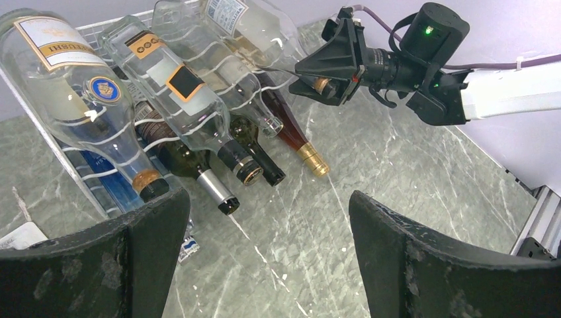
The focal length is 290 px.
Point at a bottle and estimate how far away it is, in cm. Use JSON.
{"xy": [190, 106], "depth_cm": 32.7}
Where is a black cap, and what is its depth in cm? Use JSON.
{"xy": [228, 205], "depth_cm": 40.3}
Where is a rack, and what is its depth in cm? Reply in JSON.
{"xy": [86, 179], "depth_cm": 30.9}
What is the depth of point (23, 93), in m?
0.298
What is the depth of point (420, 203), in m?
0.564
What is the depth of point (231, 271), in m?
0.411
